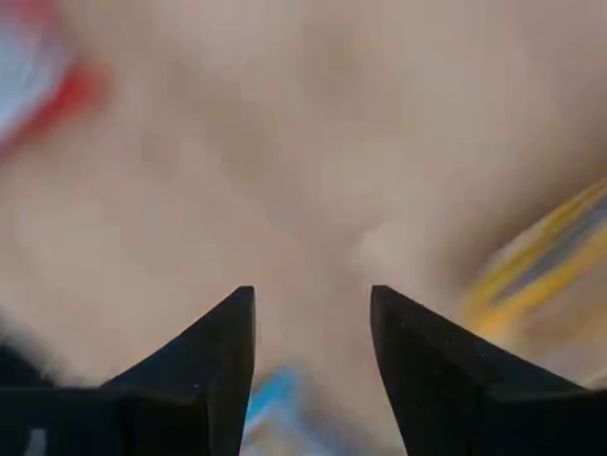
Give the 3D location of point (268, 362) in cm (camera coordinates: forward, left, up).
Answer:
(24.3, 2.1, -8.0)

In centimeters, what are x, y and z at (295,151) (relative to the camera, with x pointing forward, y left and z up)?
(19.0, 0.4, 3.5)

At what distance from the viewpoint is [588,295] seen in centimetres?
16.8

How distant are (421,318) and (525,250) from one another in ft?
0.394

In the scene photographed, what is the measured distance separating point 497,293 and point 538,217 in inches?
1.82

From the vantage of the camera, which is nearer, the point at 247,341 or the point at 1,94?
the point at 247,341

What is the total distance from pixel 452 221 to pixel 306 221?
0.071 metres

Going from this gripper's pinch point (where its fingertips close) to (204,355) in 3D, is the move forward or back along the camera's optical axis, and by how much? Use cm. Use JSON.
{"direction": "back", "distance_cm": 4.3}

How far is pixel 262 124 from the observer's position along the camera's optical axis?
185mm

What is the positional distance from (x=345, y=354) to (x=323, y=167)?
0.112 metres

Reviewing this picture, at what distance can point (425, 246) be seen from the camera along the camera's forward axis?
8.23 inches

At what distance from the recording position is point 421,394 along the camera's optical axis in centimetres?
7.8

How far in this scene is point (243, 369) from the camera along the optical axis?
8.4 centimetres

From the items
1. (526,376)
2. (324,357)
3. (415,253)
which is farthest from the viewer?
(324,357)

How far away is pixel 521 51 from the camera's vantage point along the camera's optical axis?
17.2 cm

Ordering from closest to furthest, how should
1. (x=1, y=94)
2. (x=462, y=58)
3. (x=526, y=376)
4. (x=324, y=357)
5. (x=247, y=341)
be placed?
1. (x=526, y=376)
2. (x=247, y=341)
3. (x=1, y=94)
4. (x=462, y=58)
5. (x=324, y=357)

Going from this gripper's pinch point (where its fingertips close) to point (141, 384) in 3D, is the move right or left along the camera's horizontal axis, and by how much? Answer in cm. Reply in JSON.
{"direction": "left", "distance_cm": 2.6}

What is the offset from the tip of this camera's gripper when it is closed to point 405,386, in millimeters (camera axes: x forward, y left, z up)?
(-24, -17, -14)

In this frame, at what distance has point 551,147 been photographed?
188mm

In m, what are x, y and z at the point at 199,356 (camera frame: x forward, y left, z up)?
(0.066, 0.017, -0.021)

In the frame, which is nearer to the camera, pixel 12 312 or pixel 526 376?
pixel 526 376

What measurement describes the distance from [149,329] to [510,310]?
0.189 m

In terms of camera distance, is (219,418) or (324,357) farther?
(324,357)

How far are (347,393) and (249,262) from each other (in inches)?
4.16

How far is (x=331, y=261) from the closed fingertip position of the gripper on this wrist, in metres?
0.105

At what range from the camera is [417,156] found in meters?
0.190

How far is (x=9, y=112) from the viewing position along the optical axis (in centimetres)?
15.4
